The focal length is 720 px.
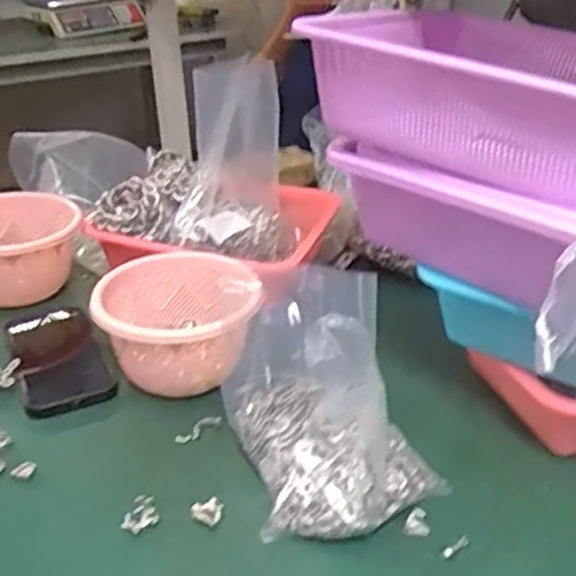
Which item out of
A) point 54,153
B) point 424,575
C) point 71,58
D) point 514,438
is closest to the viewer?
point 424,575

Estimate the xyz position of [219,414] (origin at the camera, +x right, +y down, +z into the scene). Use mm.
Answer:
(-59, 107, 623)

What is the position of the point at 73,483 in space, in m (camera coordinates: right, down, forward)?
(-0.165, 0.149, 0.564)

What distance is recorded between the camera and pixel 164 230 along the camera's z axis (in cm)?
82.2

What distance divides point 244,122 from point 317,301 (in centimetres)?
27.8

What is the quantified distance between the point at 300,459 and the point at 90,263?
0.44 metres

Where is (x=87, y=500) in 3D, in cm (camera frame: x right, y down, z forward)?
(-14.8, 15.7, 54.6)

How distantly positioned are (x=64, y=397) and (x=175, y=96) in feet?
1.63

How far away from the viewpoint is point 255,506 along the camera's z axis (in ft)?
1.79

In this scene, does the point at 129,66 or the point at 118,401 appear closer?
the point at 118,401

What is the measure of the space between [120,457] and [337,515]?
0.618ft

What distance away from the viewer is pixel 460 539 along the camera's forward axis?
51.7cm

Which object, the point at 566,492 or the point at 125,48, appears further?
the point at 125,48

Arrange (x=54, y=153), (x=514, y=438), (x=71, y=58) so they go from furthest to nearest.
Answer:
(x=71, y=58)
(x=54, y=153)
(x=514, y=438)

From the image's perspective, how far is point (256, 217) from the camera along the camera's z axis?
2.592 ft

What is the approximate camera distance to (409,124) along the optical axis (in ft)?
1.91

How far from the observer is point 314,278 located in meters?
0.59

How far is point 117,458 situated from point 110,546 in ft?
0.30

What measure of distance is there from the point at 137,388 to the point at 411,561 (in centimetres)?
29.2

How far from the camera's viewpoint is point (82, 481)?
56.5 cm

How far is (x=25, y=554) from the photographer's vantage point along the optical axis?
501 mm

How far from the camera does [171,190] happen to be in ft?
2.71

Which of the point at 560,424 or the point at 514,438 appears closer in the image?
the point at 560,424
